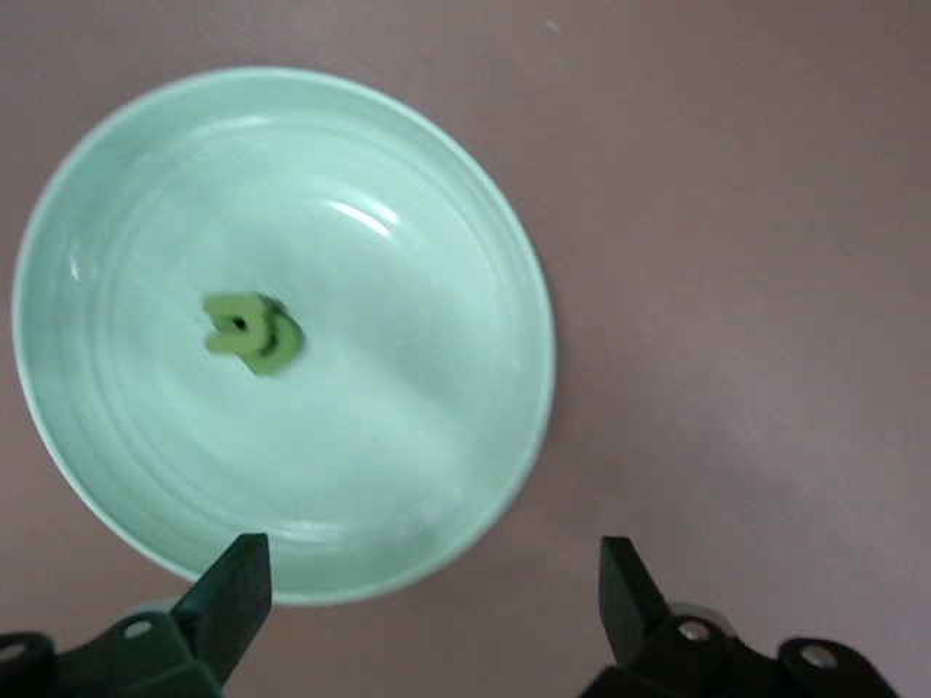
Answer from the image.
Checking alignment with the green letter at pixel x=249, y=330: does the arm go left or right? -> It's left for the green letter at pixel x=249, y=330.
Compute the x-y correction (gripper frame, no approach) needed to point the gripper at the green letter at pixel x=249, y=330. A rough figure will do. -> It's 7 centimeters left and 7 centimeters up.
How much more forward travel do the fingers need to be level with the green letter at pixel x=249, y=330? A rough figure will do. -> 5 centimeters more.
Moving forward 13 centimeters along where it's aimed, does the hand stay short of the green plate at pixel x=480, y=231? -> no
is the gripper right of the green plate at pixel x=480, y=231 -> no
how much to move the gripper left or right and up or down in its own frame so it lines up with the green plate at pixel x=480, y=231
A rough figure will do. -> You'd move 1 centimeter right and 10 centimeters up.
